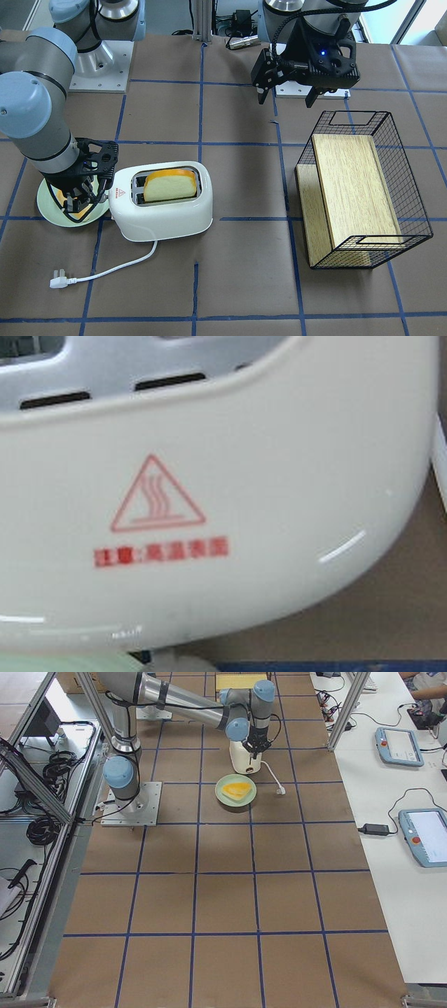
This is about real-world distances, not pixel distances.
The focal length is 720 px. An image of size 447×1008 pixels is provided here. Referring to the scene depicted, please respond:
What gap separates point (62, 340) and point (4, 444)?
0.073 feet

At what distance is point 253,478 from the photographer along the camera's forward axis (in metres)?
0.13

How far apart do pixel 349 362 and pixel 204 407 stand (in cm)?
2.7

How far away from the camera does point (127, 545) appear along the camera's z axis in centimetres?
13.0

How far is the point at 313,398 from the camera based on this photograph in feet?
0.43

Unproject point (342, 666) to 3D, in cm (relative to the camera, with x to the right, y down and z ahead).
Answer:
(4.9, 6.8, 29.8)

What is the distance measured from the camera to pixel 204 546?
0.429 feet

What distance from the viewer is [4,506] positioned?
0.13 m

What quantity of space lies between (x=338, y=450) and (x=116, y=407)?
0.134ft

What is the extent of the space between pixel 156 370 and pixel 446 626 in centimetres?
21.1

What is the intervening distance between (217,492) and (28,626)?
1.74 inches

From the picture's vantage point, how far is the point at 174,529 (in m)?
0.13

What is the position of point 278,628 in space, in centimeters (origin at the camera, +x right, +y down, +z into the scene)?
(2.2, 5.1, 29.5)

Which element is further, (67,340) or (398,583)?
(398,583)

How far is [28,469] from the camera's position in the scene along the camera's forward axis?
12.9 cm

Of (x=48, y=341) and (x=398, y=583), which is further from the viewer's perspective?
(x=398, y=583)

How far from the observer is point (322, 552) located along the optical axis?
13.4cm

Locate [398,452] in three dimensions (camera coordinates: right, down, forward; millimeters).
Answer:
(32, -9, 135)

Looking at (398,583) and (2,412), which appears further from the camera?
(398,583)

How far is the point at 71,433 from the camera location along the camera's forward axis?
0.13m

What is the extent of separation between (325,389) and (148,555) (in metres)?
0.04
